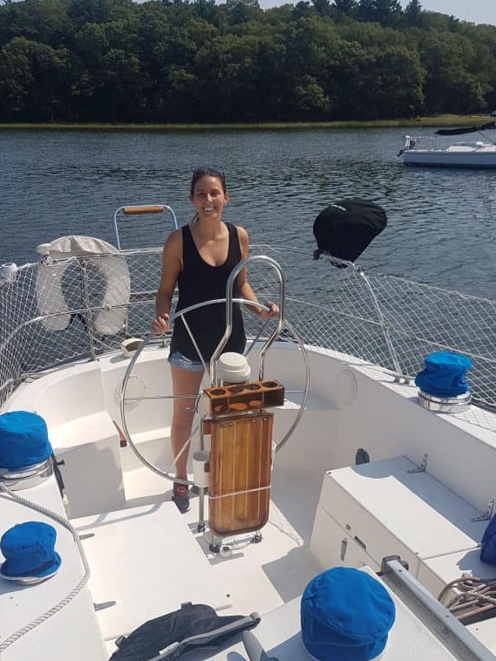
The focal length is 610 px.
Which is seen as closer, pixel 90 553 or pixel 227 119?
pixel 90 553

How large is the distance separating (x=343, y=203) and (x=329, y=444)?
122cm

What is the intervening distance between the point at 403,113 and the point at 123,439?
158 feet

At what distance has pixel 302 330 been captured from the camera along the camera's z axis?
659cm

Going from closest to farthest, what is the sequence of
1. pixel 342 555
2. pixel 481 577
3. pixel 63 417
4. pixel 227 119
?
pixel 481 577 → pixel 342 555 → pixel 63 417 → pixel 227 119

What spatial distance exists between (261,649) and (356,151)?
99.4 feet

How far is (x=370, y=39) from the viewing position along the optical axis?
1937 inches

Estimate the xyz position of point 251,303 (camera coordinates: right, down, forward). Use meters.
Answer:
(0.01, -0.09, 2.24)

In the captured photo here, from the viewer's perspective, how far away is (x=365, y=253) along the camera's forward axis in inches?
469

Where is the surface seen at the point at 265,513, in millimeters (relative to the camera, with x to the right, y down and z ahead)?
(65, 680, 2231)

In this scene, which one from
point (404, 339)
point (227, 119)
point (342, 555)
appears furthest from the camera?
point (227, 119)

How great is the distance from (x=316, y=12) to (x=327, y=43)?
52.3ft

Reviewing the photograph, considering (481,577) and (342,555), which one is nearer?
(481,577)

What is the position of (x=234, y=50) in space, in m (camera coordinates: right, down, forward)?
(-0.96, -19.82, 45.01)

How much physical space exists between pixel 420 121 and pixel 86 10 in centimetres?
2886

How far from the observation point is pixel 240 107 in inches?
1746

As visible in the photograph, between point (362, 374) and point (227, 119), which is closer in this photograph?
point (362, 374)

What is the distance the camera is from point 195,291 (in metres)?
2.35

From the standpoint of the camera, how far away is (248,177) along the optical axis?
20.6 m

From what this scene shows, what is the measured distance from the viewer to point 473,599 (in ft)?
5.29

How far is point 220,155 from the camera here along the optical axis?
26769 mm

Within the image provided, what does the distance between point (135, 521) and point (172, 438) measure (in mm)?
580

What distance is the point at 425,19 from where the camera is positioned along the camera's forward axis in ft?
235
